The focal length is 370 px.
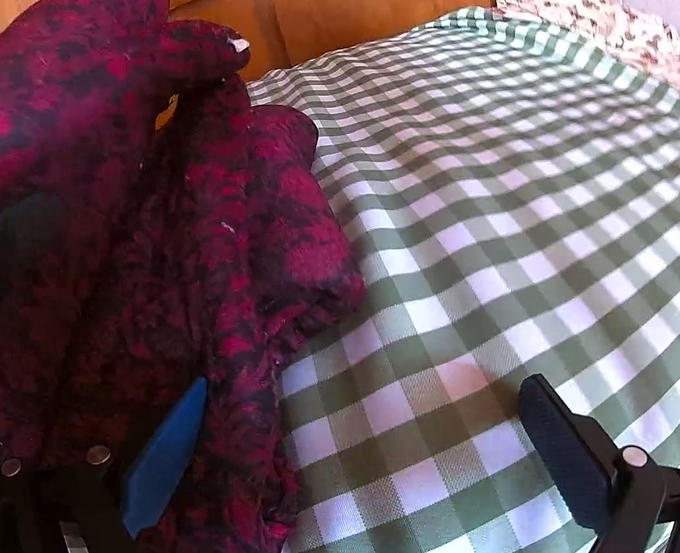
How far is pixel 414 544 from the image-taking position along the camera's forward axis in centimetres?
8.6

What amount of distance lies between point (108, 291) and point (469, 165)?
18.7 centimetres

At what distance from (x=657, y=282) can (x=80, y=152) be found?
230 mm

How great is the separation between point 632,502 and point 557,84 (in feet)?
1.156

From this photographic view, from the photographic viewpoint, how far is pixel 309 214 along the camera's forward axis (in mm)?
150

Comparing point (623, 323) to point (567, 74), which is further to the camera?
point (567, 74)

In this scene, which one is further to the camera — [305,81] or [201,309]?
[305,81]

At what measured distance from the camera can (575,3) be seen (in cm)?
41.3

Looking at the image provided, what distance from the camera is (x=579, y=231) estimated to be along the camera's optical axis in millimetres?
145

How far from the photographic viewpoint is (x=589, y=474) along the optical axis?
0.203 ft

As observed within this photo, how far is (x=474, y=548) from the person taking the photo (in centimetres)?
8.1

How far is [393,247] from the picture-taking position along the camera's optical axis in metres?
0.156

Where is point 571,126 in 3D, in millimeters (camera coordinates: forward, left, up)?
(208, -161, 107)

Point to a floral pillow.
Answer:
(640, 33)

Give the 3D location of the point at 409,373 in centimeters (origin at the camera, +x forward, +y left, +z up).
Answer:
(12.2, -2.3, -3.3)

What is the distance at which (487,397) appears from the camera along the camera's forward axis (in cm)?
10.9

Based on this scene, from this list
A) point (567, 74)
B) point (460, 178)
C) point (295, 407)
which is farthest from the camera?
point (567, 74)

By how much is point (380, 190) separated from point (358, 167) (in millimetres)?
28
